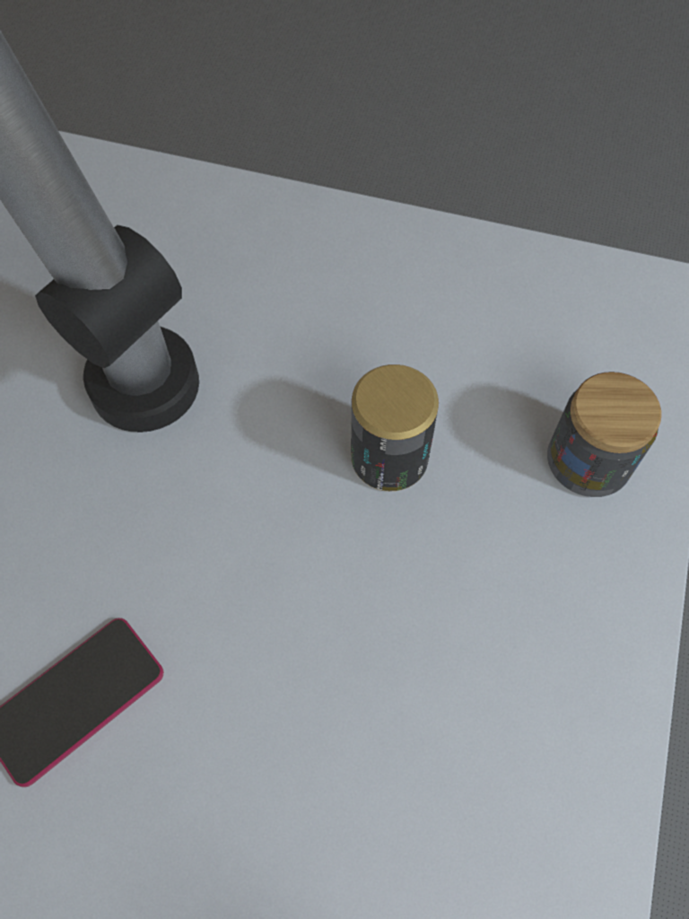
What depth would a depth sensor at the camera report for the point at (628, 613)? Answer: That's 0.752 m.
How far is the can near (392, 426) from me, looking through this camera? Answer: The depth is 0.712 m.
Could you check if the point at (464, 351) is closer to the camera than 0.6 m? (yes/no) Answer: No
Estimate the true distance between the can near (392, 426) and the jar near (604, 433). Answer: roughly 0.177 m
